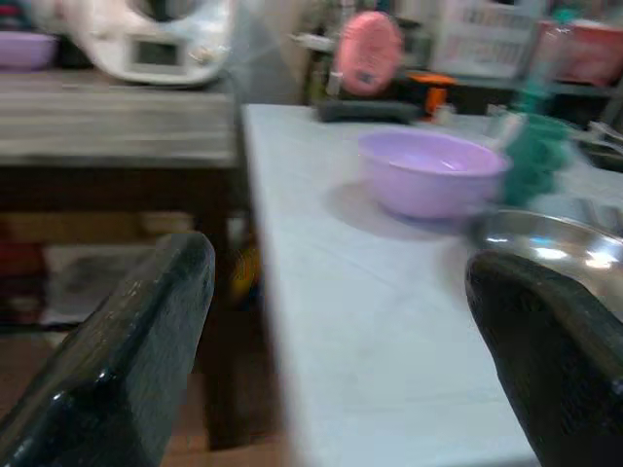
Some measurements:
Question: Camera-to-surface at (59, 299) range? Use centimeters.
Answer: Around 88.9cm

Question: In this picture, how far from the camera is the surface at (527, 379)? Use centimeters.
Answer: Around 7.5cm

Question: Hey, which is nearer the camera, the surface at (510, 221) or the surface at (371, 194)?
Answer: The surface at (510, 221)

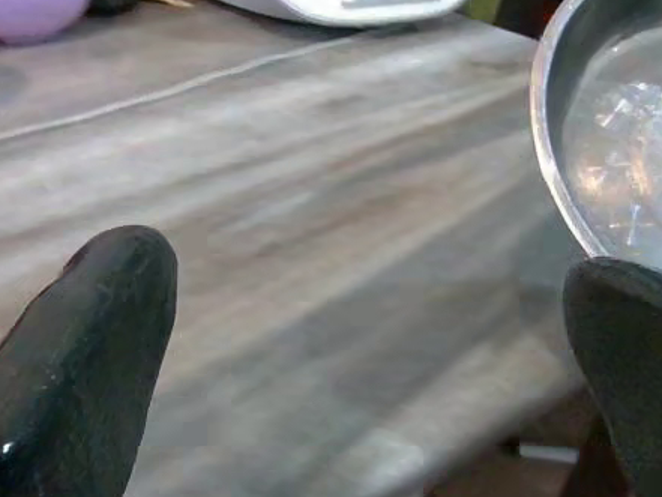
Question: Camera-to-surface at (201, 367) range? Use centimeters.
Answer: Around 22.5cm

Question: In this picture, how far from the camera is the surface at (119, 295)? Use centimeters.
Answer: Around 7.8cm

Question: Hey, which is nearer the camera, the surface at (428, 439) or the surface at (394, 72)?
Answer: The surface at (428, 439)

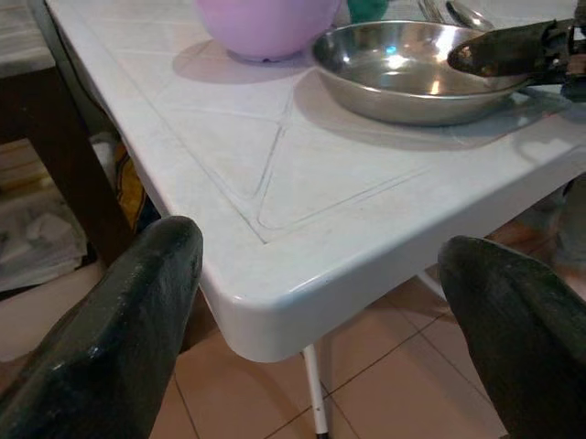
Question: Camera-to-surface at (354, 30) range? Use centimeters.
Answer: Around 31.9cm

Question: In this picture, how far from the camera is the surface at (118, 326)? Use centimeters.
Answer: Around 5.9cm

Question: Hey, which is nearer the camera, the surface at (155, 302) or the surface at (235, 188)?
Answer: The surface at (155, 302)

